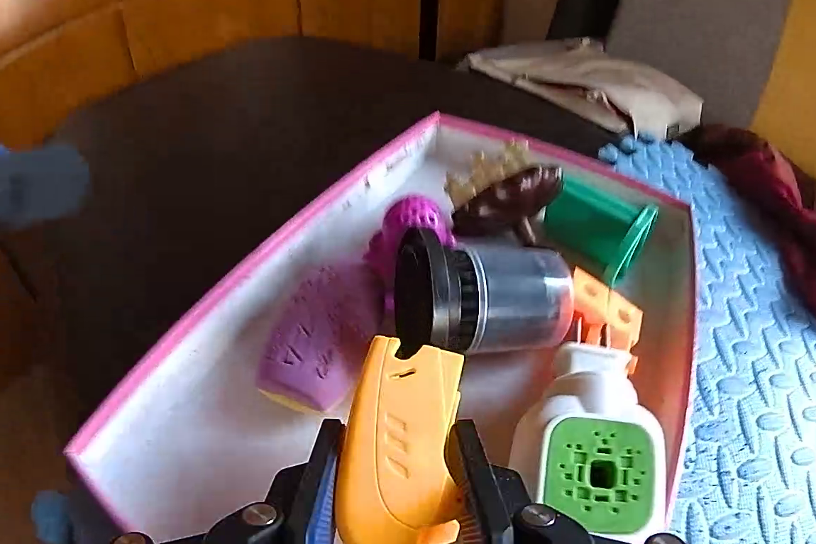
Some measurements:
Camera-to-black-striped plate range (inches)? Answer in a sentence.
I'd need a view that shows the black-striped plate, and this one doesn't.

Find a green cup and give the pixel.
column 602, row 232

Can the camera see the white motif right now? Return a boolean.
False

